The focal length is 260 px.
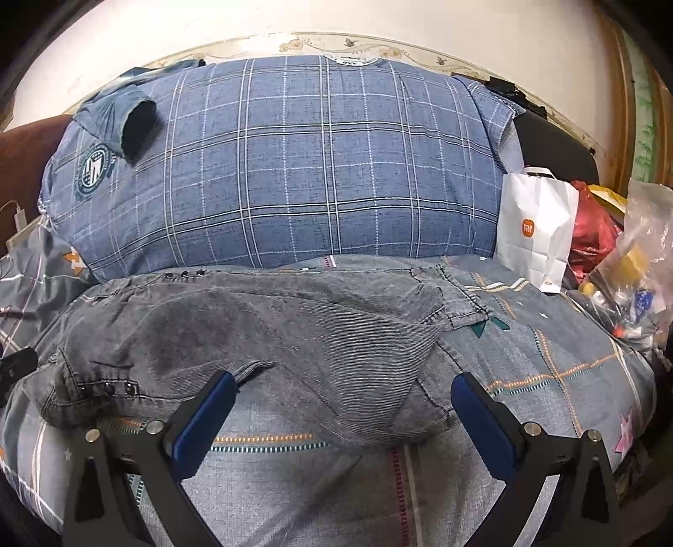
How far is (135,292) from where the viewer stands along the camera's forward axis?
35.1 centimetres

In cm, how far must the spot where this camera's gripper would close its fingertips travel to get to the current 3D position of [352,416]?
9.4

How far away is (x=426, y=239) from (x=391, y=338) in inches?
13.01

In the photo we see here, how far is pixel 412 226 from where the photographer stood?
485mm

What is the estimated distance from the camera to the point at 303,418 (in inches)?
7.80

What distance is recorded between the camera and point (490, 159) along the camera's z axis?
1.532ft

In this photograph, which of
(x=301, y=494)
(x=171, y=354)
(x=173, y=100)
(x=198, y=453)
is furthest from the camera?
(x=173, y=100)

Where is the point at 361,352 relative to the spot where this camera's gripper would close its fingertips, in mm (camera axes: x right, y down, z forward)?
(17, 18, 106)

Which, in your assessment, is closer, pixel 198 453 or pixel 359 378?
pixel 198 453

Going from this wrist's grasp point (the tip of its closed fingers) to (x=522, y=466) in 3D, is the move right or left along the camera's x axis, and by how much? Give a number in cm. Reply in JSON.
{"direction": "right", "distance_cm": 5.1}

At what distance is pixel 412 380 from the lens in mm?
209

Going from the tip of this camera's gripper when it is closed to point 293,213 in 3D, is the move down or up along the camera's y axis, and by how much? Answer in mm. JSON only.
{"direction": "up", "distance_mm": 181}

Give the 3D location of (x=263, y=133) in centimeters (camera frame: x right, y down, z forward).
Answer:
(-14.7, -30.2, 41.2)

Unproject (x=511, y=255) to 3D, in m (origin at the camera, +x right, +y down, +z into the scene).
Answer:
(0.345, -0.077, 0.447)

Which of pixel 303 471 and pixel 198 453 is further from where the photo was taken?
pixel 303 471

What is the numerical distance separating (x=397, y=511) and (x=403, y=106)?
0.628 m

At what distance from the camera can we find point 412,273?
0.424 metres

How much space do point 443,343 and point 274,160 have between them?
0.415 m

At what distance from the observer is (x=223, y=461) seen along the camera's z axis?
17.0cm

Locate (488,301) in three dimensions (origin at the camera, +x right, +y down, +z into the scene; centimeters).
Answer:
(22.7, 1.4, 35.8)

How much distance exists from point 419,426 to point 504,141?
61.9 centimetres

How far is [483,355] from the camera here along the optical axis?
262mm

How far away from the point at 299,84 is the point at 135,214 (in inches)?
16.88

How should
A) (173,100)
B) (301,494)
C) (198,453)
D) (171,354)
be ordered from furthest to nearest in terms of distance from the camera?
(173,100)
(171,354)
(301,494)
(198,453)

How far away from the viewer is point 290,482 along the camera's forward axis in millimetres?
162

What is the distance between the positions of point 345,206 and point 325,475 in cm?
42.1

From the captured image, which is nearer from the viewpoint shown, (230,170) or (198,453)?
(198,453)
